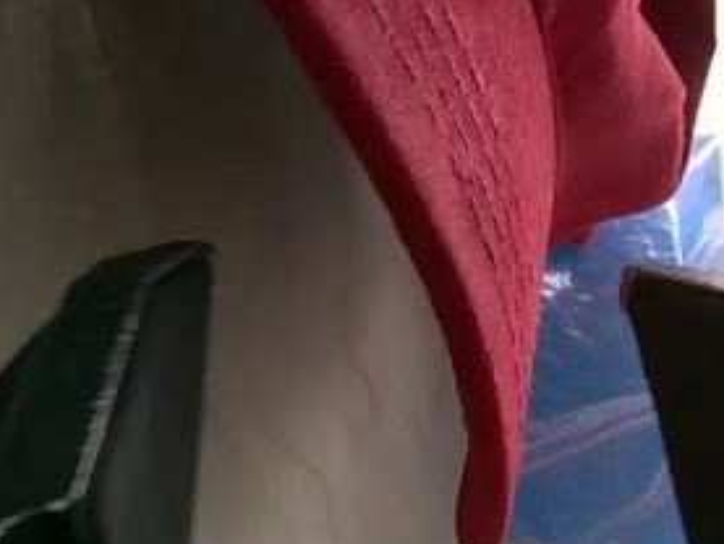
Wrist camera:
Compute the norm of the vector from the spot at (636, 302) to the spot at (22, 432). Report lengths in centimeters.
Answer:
They're about 7.3 cm apart.
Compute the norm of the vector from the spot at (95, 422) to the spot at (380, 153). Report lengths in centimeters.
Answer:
They're about 4.5 cm apart.
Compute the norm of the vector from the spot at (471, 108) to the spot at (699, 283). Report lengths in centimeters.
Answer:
They're about 4.2 cm apart.
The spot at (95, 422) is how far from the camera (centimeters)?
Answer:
Maybe 6.9 cm.
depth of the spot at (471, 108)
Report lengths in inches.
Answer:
It's about 5.0 in away.
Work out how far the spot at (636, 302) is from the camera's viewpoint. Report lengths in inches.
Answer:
Looks like 4.6 in.
